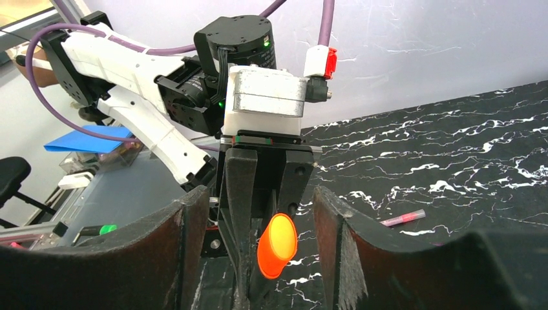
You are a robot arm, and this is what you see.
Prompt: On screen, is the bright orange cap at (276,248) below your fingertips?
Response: Yes.

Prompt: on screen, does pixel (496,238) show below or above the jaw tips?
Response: Pixel (496,238) appears below the jaw tips in the image.

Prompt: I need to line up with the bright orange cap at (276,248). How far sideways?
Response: With respect to the gripper tips, the lateral displacement of the bright orange cap at (276,248) is 0.9 cm to the right.

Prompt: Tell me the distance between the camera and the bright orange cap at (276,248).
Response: The distance from the camera to the bright orange cap at (276,248) comes out to 14.6 cm.

